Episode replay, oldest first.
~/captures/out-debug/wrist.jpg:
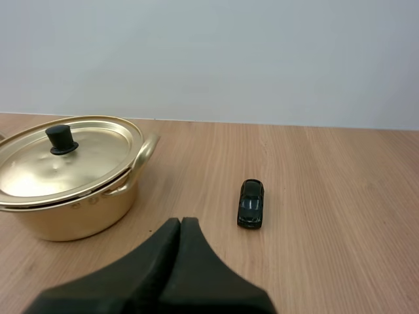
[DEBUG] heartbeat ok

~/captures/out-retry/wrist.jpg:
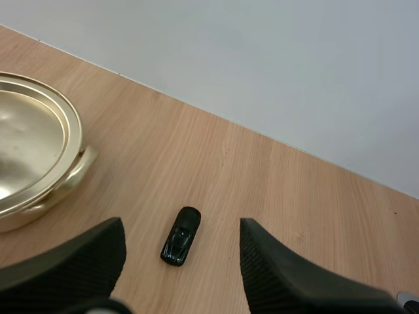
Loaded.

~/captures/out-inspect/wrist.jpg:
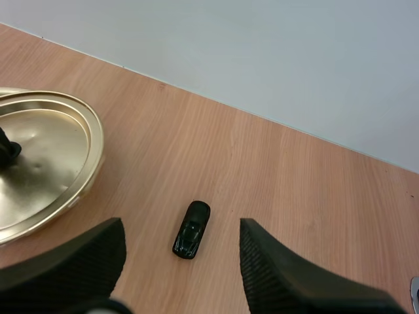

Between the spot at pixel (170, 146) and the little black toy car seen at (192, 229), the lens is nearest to the little black toy car seen at (192, 229).
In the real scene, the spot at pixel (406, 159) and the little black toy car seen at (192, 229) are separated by 39.3cm, point to point.
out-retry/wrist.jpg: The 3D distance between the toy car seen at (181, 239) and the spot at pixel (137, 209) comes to 6.6cm.
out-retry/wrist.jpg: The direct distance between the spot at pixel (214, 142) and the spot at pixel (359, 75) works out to 21.9cm.
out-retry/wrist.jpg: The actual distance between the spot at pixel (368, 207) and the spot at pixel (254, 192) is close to 20.9cm.
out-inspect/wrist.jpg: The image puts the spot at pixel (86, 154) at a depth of 24.2cm.
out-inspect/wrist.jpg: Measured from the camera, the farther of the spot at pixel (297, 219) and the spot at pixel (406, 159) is the spot at pixel (406, 159).
